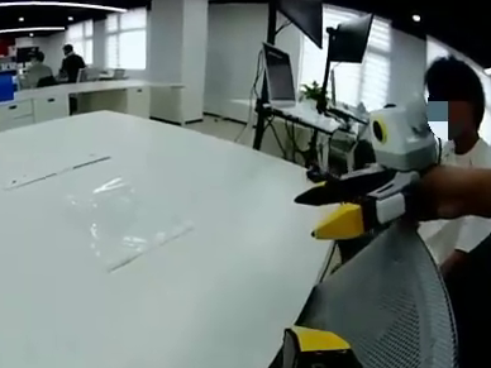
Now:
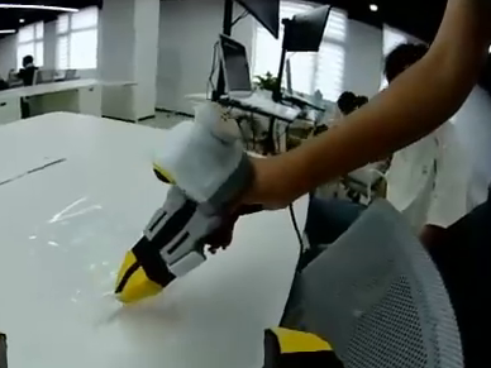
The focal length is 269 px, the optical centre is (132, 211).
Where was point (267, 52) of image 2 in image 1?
[313, 61]
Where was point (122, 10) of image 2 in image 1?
[170, 12]
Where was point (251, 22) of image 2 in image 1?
[295, 30]
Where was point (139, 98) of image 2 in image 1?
[187, 100]
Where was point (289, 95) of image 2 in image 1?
[332, 106]
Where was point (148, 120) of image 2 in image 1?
[196, 124]
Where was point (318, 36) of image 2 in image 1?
[361, 46]
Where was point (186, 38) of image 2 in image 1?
[234, 43]
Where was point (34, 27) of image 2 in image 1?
[83, 25]
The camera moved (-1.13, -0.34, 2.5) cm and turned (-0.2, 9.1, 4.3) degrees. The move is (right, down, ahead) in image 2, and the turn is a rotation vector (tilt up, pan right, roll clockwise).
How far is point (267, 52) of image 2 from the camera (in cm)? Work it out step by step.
In image 1: (313, 61)
Lens distortion: too large to triangulate
Estimated depth ≈ 361.3 cm
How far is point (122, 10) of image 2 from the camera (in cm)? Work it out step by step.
In image 1: (170, 12)
Lens distortion: too large to triangulate
Estimated depth ≈ 356.1 cm
